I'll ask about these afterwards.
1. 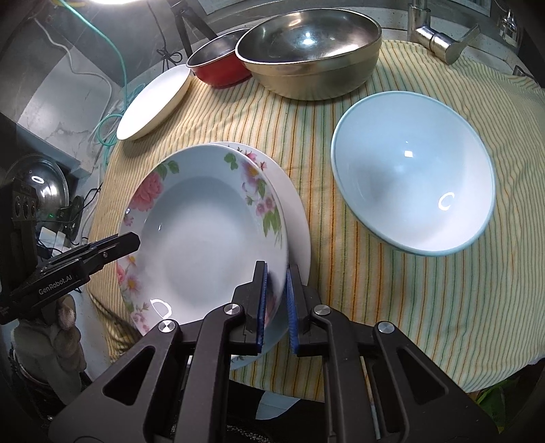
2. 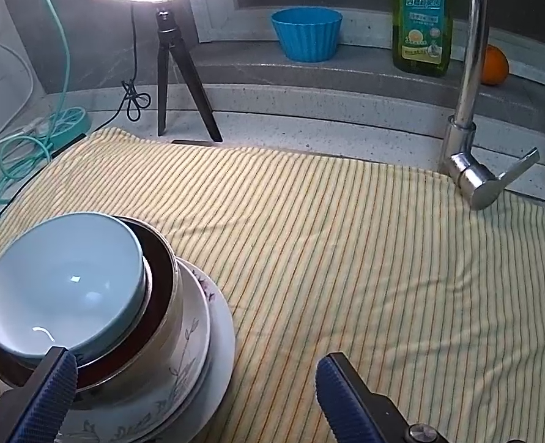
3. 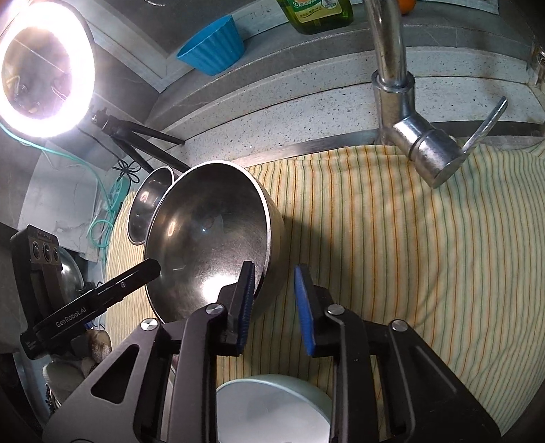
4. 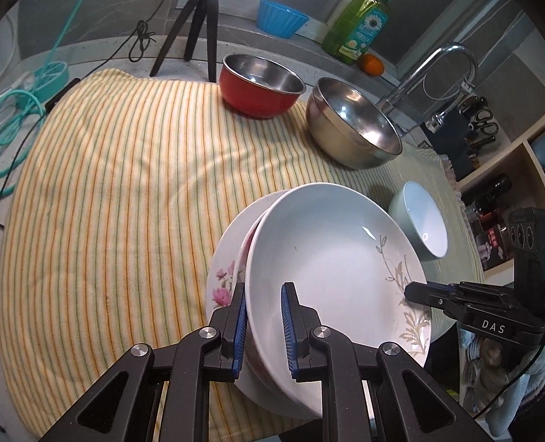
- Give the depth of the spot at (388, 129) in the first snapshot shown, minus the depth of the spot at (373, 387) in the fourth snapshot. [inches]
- 2.5 inches.
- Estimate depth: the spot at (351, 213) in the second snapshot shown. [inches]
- ~15.2 inches.
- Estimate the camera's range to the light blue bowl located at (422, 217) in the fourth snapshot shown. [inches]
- ~11.1 inches.
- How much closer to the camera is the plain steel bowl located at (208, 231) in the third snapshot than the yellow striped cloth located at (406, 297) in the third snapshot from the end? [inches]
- 4.3 inches.
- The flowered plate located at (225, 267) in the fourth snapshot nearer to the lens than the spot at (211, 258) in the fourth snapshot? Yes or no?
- Yes.
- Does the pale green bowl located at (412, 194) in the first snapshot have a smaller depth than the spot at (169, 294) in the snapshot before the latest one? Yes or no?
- Yes.
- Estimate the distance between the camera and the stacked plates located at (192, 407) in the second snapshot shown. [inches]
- ~8.9 inches.
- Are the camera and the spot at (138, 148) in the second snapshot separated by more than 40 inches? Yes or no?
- No.
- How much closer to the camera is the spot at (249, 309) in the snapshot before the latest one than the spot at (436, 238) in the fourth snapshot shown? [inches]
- 6.8 inches.
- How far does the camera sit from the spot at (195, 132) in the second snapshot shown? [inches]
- ~23.0 inches.
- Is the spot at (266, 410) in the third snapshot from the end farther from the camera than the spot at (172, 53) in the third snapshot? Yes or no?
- No.
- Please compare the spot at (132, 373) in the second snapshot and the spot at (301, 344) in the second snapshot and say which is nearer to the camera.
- The spot at (132, 373) in the second snapshot.
